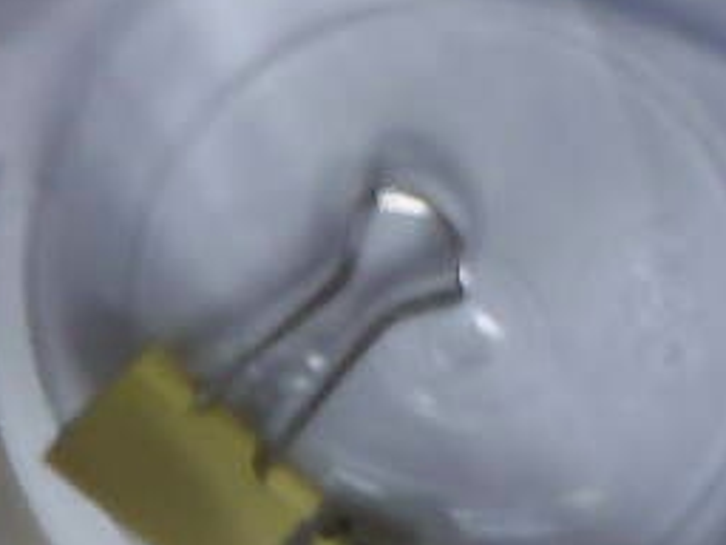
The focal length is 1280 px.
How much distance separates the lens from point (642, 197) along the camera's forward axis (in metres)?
0.133

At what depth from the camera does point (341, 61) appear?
0.134m

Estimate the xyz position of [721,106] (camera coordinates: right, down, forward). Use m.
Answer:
(0.036, -0.017, 0.128)

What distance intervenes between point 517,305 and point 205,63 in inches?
1.60

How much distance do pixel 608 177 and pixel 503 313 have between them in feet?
0.062

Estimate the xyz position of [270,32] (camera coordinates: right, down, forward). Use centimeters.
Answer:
(-0.9, -2.4, 13.4)

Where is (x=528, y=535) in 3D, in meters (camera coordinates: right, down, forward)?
(0.019, 0.031, 0.148)

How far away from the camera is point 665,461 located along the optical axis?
0.142m

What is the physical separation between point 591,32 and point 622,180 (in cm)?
1.5

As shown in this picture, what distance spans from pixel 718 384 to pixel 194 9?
0.222 ft

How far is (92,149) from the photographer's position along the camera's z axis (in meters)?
0.142

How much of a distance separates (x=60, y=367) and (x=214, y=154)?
0.032m

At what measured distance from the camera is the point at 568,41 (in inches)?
5.09

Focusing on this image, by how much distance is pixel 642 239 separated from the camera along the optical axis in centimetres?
13.4

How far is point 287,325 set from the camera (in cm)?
14.4

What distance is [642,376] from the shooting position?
0.457ft

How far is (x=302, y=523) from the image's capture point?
0.146 meters
